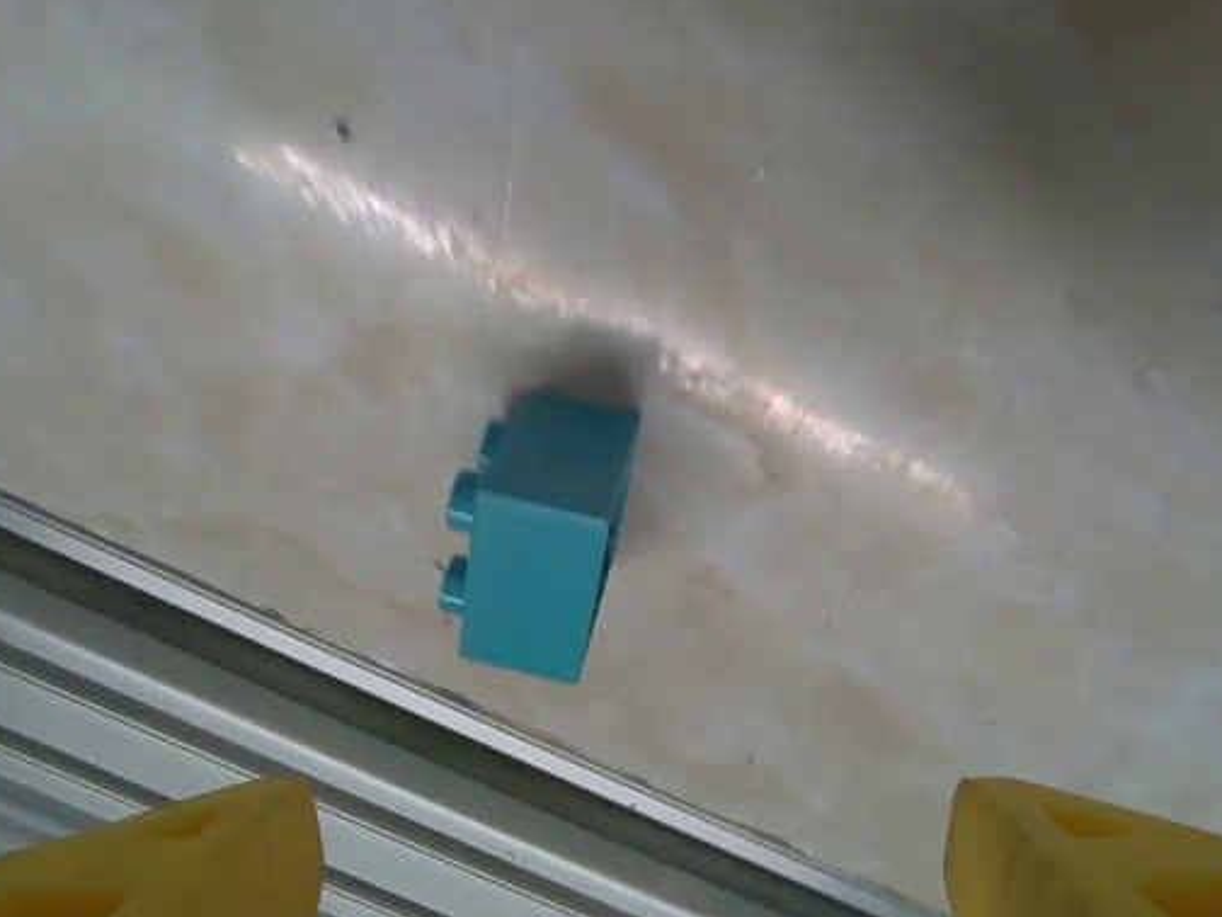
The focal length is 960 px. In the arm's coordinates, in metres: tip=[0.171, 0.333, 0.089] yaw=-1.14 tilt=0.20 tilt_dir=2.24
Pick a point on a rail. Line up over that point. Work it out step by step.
Rail: at (217, 673)
Spot straight below the gripper: (718, 462)
Error right in the picture ≈ -0.110 m
Error up in the picture ≈ -0.066 m
Picture right, in the arm's axes = (cos(yaw), sin(yaw)) = (cos(-1.14), sin(-1.14)) = (0.418, -0.909)
Picture up, in the arm's axes = (-sin(yaw), cos(yaw)) = (0.909, 0.418)
Move = error right × picture right + error up × picture up = -0.110 × (0.418, -0.909) + (-0.066) × (0.909, 0.418) = (-0.106, 0.072) m
Target = tip + move = (0.171, 0.333) + (-0.106, 0.072) = (0.065, 0.405) m
Length of the move = √((-0.106)² + 0.072²) = 0.128 m
Lined up before moving (within 0.02 m)? 0.128 ≥ 0.02, so no
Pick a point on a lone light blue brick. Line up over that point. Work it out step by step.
Lone light blue brick: at (544, 532)
Spot straight below the gripper: (718, 462)
Error right in the picture ≈ -0.021 m
Error up in the picture ≈ 0.004 m
Picture right, in the arm's axes = (cos(yaw), sin(yaw)) = (cos(-1.14), sin(-1.14)) = (0.418, -0.909)
Picture up, in the arm's axes = (-sin(yaw), cos(yaw)) = (0.909, 0.418)
Move = error right × picture right + error up × picture up = -0.021 × (0.418, -0.909) + 0.004 × (0.909, 0.418) = (-0.005, 0.021) m
Target = tip + move = (0.171, 0.333) + (-0.005, 0.021) = (0.166, 0.354) m
Length of the move = √((-0.005)² + 0.021²) = 0.022 m
Lined up before moving (within 0.02 m)? 0.022 ≥ 0.02, so no
